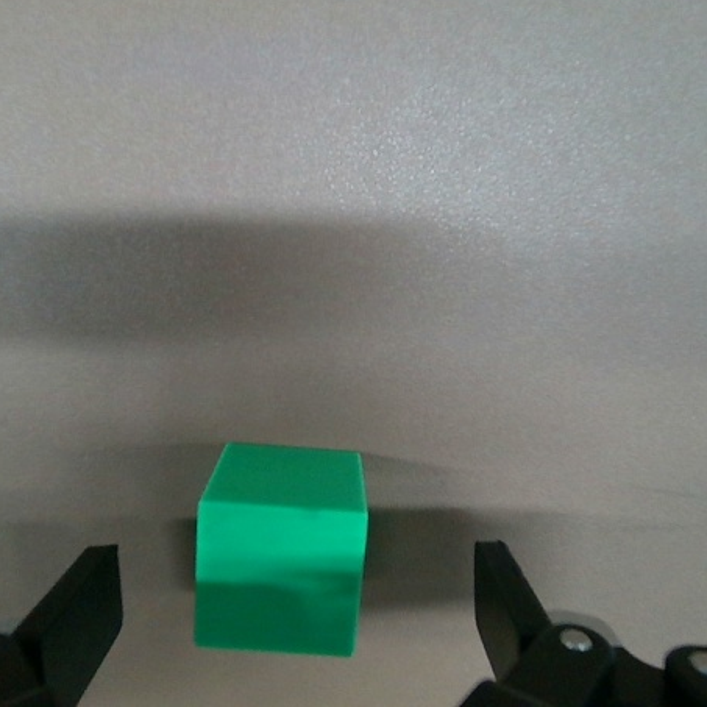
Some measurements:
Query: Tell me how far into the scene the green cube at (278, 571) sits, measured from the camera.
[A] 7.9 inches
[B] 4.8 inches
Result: [B]
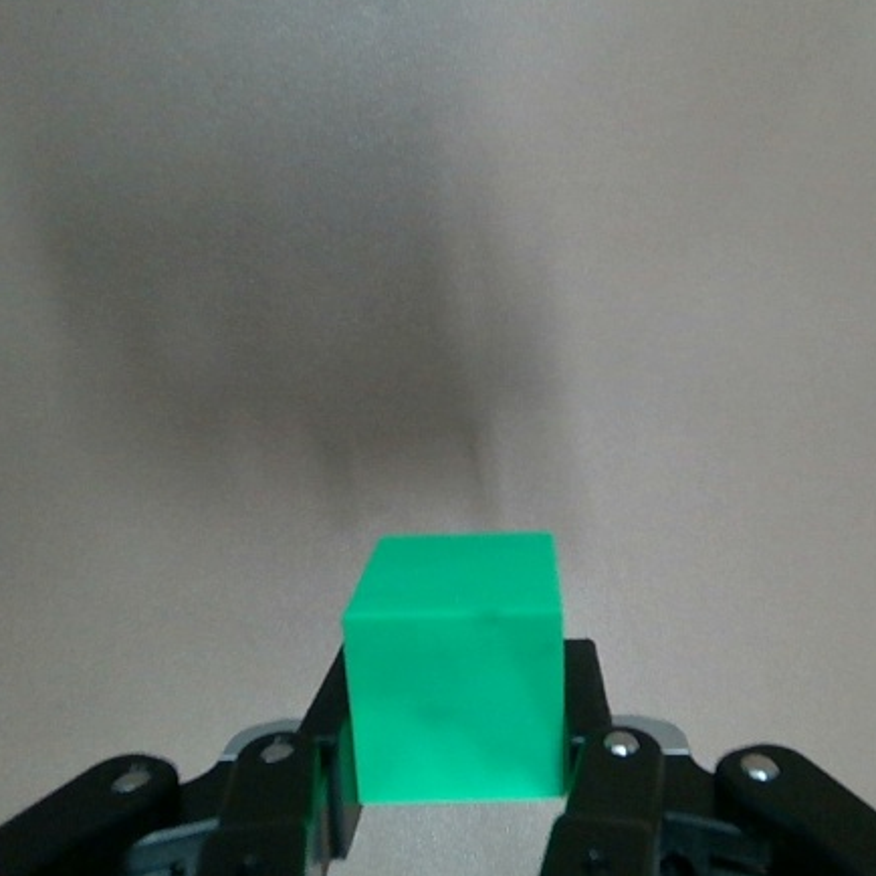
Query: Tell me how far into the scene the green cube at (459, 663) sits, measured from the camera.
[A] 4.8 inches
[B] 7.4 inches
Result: [A]
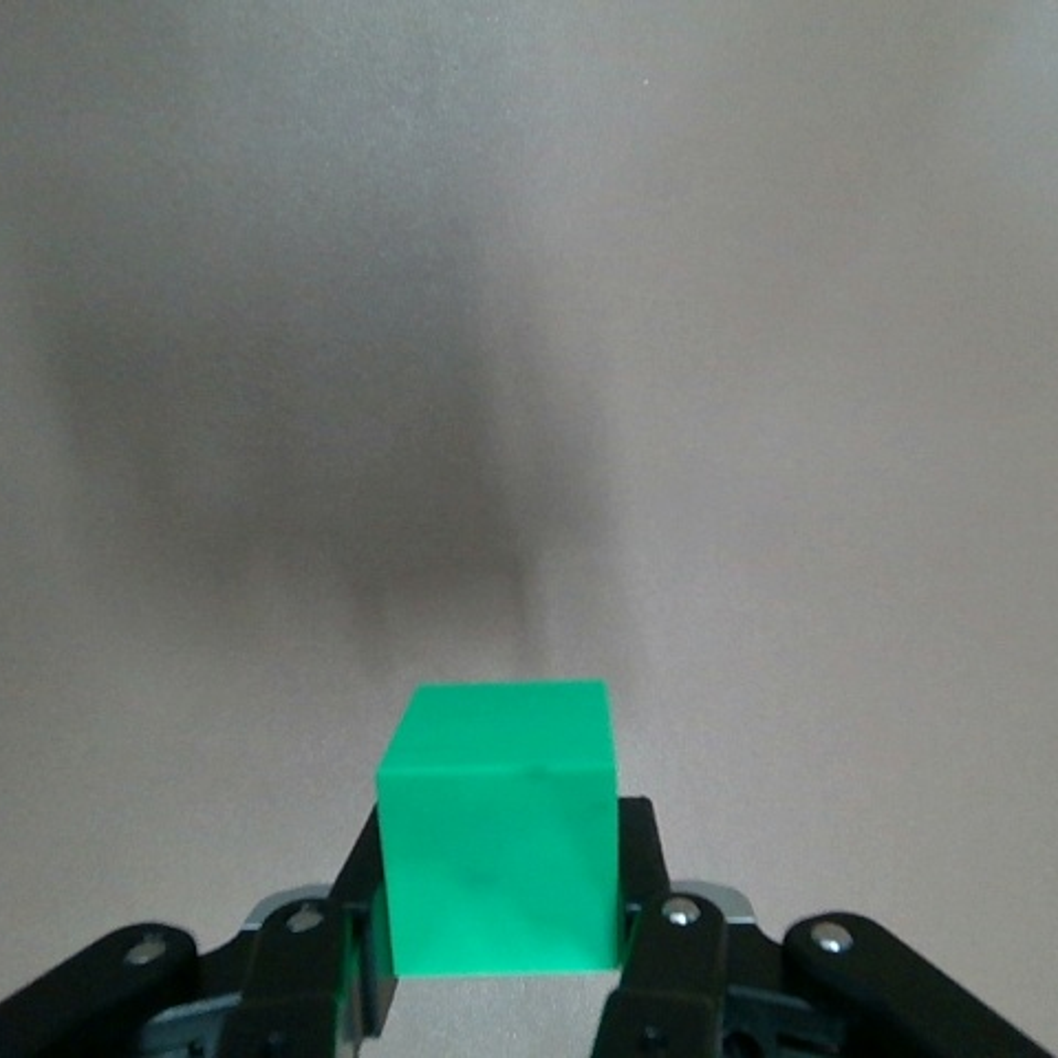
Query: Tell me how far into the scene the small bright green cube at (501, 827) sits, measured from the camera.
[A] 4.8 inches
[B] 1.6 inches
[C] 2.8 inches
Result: [A]
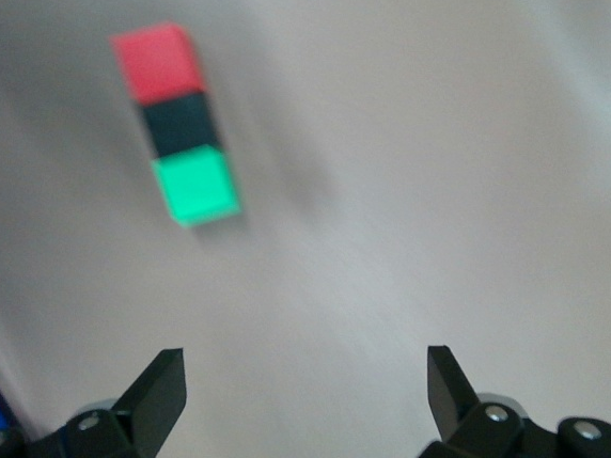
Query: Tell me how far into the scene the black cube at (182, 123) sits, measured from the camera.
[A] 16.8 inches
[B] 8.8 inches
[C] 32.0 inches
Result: [B]
